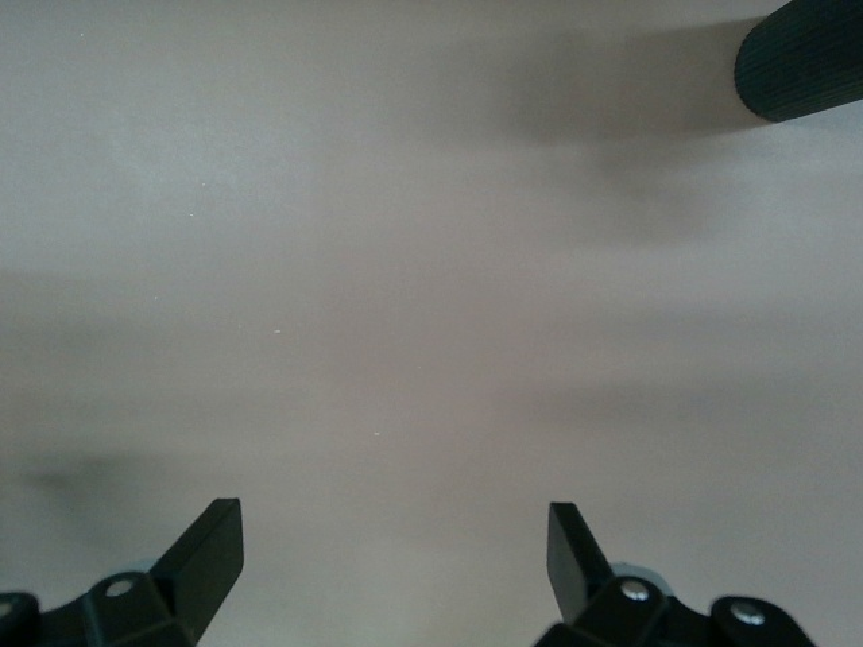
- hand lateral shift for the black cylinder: right by 0.290 meters
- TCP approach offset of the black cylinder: 0.255 meters
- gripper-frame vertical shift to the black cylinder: up by 0.229 meters
